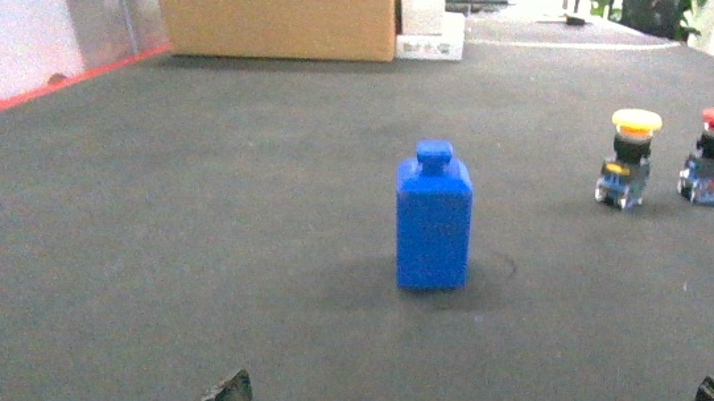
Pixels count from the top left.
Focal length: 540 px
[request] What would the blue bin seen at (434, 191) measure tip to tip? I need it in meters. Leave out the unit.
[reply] 0.095
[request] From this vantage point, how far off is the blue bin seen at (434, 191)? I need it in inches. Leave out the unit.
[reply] 12.7
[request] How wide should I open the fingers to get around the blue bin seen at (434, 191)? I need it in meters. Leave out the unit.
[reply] 0.045
